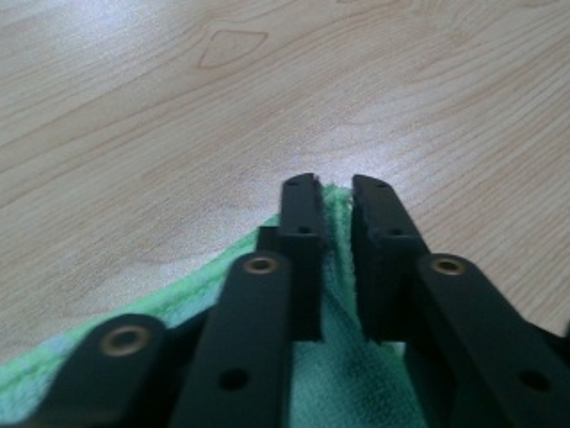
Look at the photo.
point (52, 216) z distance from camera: 12 centimetres
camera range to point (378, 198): 9 centimetres
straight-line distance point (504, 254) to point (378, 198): 6 centimetres
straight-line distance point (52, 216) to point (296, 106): 9 centimetres
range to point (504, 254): 13 centimetres
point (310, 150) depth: 13 centimetres
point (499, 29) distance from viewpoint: 17 centimetres
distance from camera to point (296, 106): 14 centimetres
